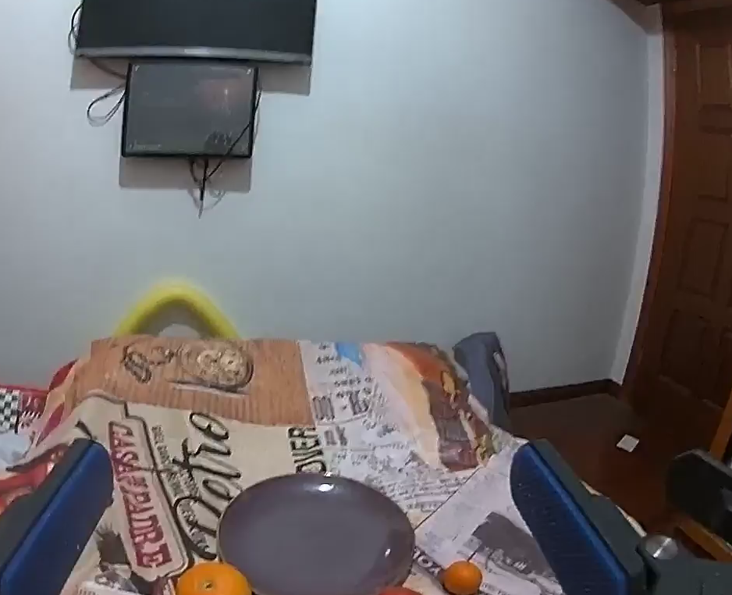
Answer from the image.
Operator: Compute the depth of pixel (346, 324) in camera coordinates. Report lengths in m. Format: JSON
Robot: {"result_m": 1.67}
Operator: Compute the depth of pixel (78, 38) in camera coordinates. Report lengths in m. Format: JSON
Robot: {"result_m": 1.06}
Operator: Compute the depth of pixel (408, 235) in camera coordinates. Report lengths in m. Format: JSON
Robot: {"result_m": 1.67}
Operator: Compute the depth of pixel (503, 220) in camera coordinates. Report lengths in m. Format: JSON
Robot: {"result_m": 1.80}
